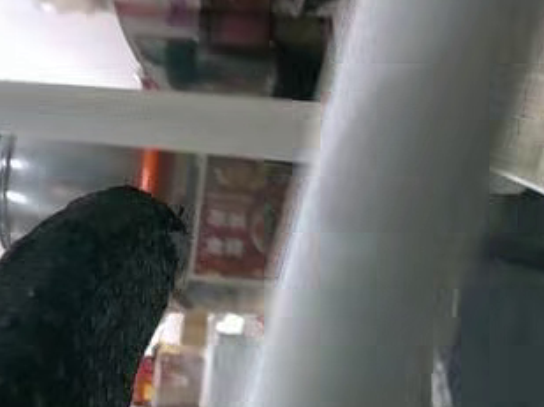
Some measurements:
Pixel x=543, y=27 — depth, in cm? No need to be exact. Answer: approx. 8 centimetres
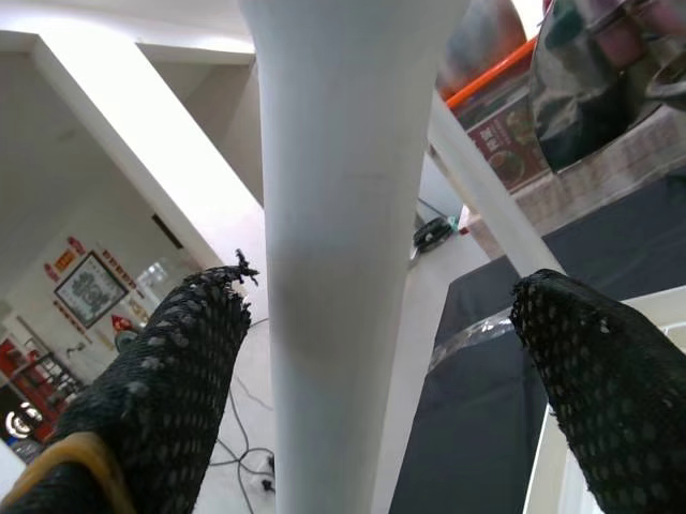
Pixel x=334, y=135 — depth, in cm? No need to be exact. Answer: approx. 7 centimetres
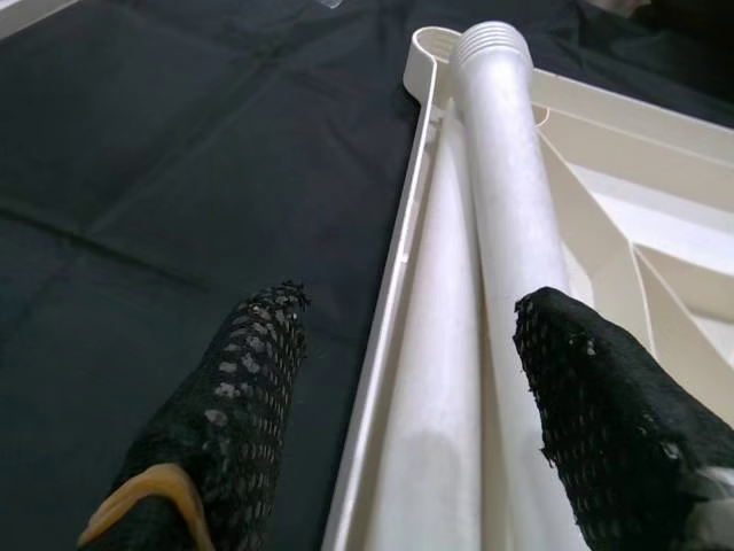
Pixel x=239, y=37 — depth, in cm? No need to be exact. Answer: approx. 33 centimetres
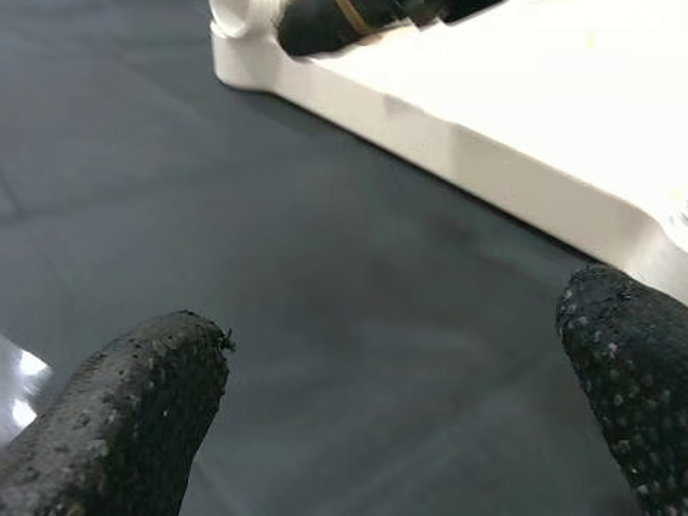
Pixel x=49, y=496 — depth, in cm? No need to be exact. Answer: approx. 6 centimetres
